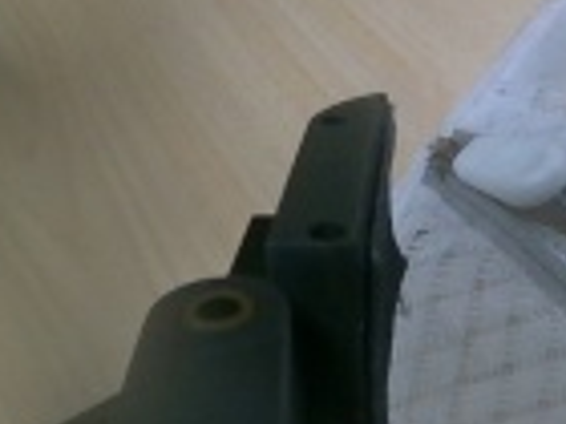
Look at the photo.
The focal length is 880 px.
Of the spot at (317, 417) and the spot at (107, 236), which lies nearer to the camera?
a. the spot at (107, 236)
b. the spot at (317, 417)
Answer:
b
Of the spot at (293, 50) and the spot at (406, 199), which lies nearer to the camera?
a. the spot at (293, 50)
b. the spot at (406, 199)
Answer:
b
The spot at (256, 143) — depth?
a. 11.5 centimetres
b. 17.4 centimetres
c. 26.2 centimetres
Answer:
b
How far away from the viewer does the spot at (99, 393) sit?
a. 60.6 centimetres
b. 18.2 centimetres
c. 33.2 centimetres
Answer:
b
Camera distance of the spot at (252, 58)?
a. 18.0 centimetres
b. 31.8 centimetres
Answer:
a
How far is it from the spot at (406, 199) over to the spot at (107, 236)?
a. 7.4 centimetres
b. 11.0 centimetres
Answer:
a
